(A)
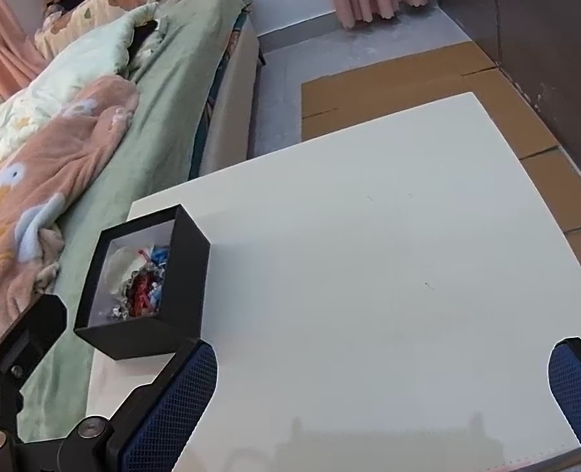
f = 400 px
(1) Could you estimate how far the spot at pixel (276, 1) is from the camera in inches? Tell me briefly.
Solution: 62.0 inches, roughly.
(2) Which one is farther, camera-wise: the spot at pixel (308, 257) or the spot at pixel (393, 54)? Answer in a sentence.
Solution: I'd go with the spot at pixel (393, 54).
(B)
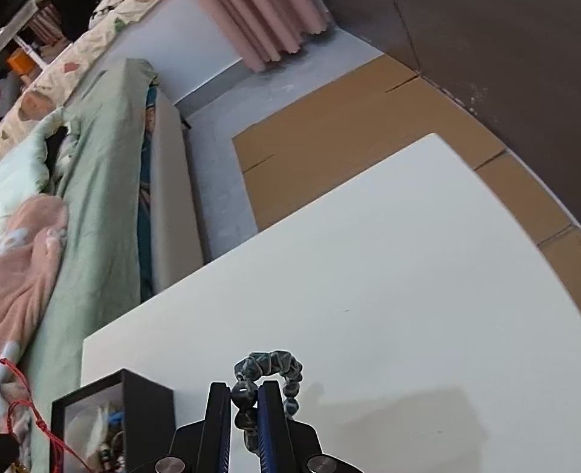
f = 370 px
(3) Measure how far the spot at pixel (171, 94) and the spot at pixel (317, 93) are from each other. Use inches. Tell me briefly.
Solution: 28.2 inches or so.
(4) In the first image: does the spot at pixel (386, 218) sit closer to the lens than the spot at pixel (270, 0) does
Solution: Yep.
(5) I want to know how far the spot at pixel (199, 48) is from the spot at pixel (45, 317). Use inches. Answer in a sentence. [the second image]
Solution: I get 55.0 inches.
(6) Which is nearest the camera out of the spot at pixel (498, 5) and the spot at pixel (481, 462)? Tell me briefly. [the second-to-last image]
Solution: The spot at pixel (481, 462).
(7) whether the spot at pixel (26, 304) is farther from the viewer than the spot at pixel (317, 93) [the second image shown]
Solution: Nope.
